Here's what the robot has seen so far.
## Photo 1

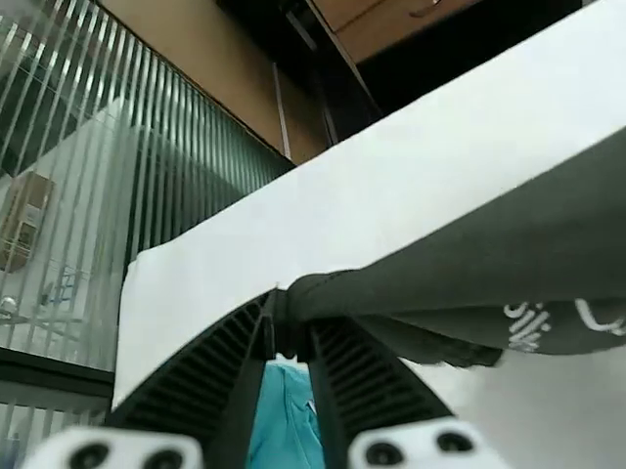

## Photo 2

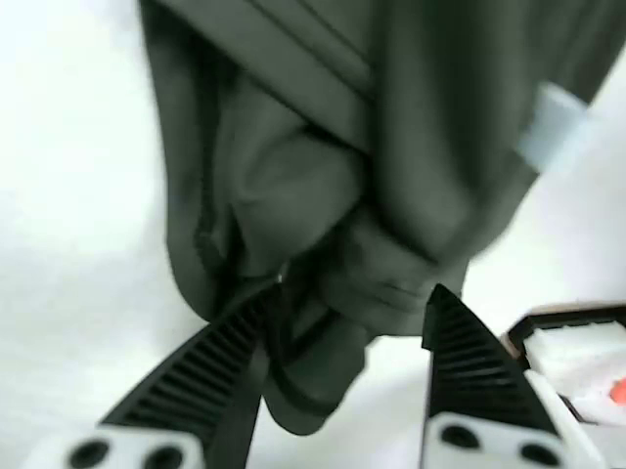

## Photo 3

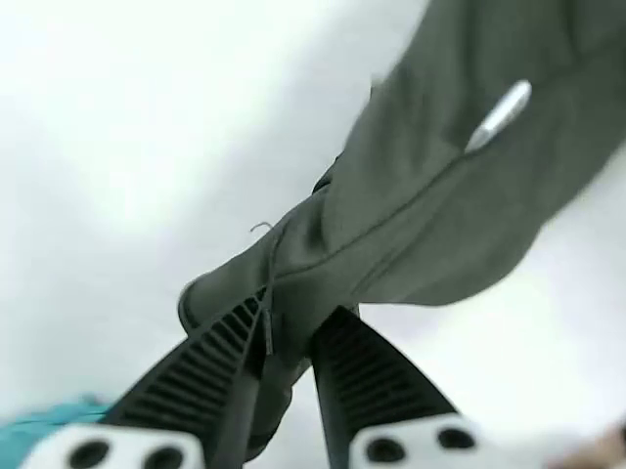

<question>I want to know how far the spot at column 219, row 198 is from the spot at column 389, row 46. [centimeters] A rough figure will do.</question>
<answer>~11 centimetres</answer>
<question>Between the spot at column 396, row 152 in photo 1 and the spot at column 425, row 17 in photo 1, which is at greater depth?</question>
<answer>The spot at column 425, row 17 in photo 1</answer>
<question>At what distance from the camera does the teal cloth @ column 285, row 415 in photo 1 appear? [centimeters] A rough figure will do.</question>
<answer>~39 centimetres</answer>
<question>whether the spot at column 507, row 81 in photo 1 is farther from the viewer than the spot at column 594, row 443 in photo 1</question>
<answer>Yes</answer>
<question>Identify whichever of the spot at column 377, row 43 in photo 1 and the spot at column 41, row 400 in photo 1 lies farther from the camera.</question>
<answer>The spot at column 377, row 43 in photo 1</answer>
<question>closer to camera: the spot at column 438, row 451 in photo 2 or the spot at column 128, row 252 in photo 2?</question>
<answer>The spot at column 438, row 451 in photo 2</answer>
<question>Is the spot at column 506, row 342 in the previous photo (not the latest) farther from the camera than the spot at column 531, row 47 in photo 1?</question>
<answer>No</answer>
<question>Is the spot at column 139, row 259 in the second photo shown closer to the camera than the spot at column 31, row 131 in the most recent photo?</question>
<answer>Yes</answer>
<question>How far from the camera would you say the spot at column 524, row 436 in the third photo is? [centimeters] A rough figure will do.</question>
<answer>~25 centimetres</answer>
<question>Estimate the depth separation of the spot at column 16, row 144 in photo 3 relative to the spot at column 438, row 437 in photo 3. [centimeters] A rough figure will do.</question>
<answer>~15 centimetres</answer>
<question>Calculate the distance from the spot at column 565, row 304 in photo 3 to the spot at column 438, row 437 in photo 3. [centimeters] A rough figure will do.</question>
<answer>~19 centimetres</answer>
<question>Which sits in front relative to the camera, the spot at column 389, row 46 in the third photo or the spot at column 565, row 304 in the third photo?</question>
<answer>The spot at column 389, row 46 in the third photo</answer>
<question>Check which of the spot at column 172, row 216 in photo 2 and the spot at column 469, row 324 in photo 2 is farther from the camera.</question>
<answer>The spot at column 172, row 216 in photo 2</answer>
